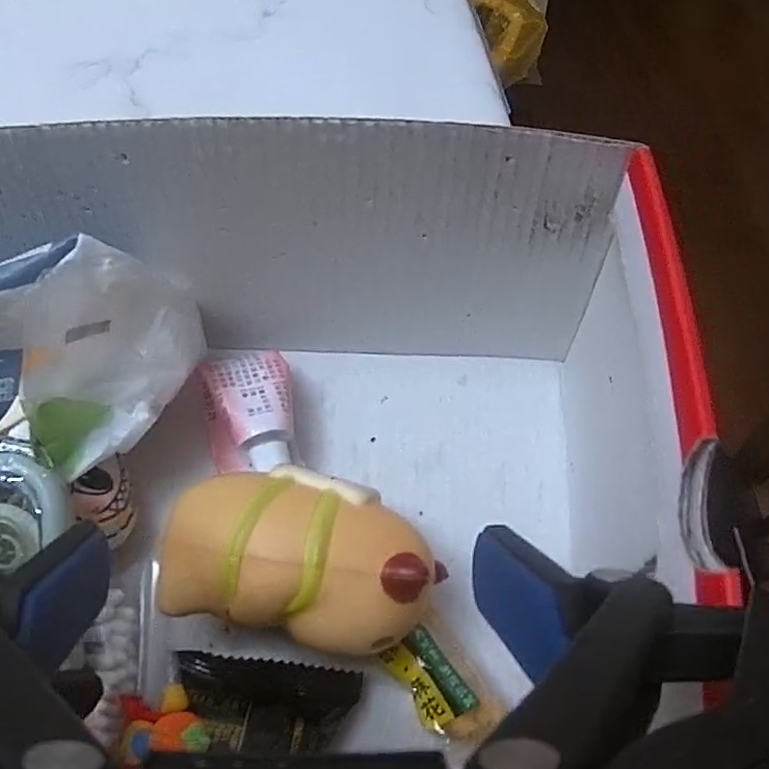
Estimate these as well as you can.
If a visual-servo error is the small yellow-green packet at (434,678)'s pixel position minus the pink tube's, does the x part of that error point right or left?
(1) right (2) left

1

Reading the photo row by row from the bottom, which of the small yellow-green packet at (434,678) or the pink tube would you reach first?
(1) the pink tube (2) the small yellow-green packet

2

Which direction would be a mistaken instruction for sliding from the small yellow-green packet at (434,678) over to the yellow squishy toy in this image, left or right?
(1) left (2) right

2

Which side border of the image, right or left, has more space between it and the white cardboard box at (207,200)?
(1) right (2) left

1

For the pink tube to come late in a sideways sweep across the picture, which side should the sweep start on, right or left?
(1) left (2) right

2

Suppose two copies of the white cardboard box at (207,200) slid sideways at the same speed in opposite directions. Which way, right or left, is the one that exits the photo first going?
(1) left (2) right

1

